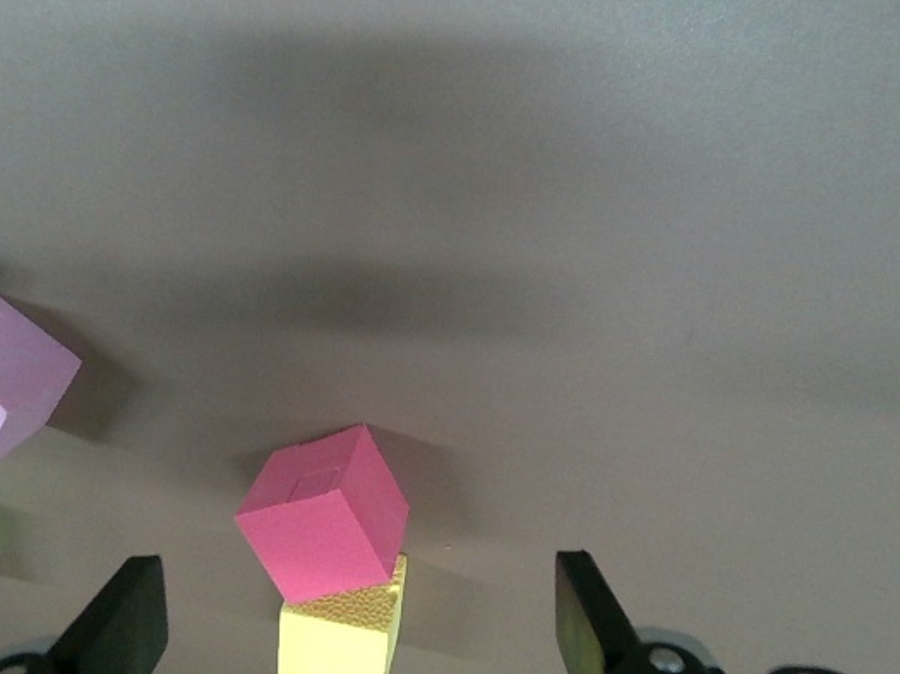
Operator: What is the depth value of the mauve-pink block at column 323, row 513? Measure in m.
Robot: Around 0.313 meters
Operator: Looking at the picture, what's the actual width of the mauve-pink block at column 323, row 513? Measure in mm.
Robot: Around 84 millimeters
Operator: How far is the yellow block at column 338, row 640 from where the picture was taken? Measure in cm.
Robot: Around 34.5 centimeters
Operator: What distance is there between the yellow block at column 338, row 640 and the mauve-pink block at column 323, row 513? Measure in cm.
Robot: Around 8.2 centimeters
